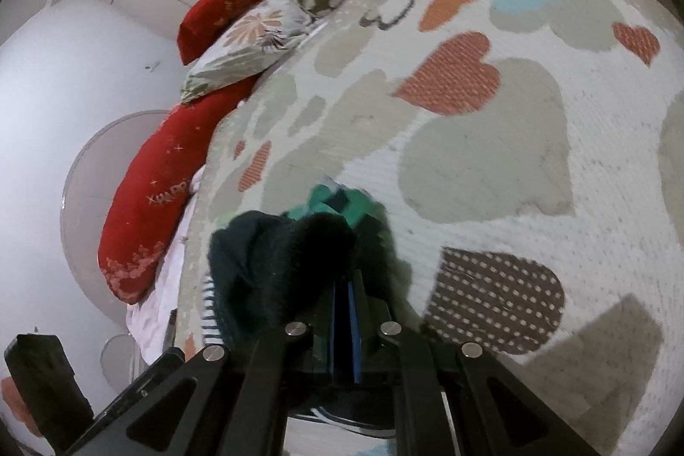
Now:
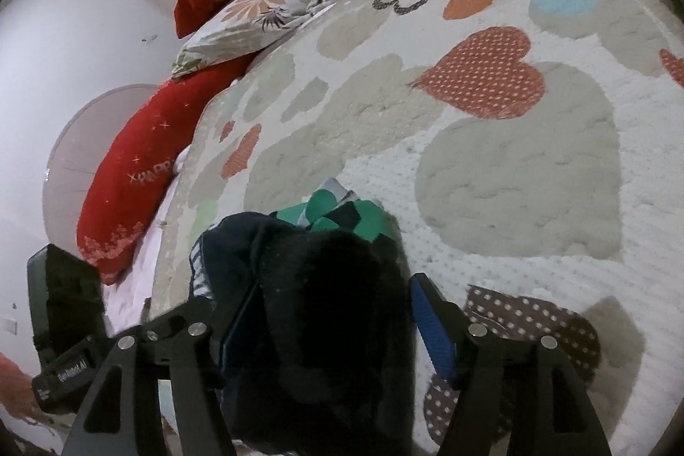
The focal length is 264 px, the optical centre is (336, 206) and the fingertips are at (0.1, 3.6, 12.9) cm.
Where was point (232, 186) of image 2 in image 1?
[248, 198]
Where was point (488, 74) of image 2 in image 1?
[454, 77]
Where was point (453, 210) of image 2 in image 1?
[428, 191]
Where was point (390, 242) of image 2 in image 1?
[379, 221]
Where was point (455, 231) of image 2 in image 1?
[430, 207]
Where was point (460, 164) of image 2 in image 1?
[432, 155]
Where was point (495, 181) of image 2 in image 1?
[461, 164]
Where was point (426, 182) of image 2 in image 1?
[406, 173]
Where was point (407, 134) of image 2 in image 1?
[390, 136]
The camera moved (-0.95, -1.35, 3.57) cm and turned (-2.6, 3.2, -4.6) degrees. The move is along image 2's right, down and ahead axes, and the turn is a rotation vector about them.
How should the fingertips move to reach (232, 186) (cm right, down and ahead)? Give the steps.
In image 1: (248, 198)
Lens distortion: small
Corrected for the turn = (248, 198) rotated by (2.6, -3.2, 4.6) degrees = (232, 178)
Parallax in y = 178 - 186 = -8 px, too small to triangulate
Depth by eye: about 30.6 cm
Right of the camera: about -12.8 cm
Down from the camera: about -2.4 cm
From the fingertips = (right, down, depth) - fingertips = (-12.8, -2.4, 30.6) - (0.1, 3.6, 12.9) = (-12.9, -6.0, 17.7) cm
If I closed now, would that point be between the fingertips? no
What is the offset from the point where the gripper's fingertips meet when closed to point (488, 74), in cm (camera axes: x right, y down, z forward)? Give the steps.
In image 1: (454, 77)
Lens distortion: too large to triangulate
Depth by eye: about 13.2 cm
Right of the camera: about 9.7 cm
Down from the camera: about -8.4 cm
From the fingertips = (right, down, depth) - fingertips = (9.7, -8.4, 13.2) - (0.1, 3.6, 12.9) = (9.6, -12.0, 0.3) cm
If I closed now, would that point be between the fingertips? no
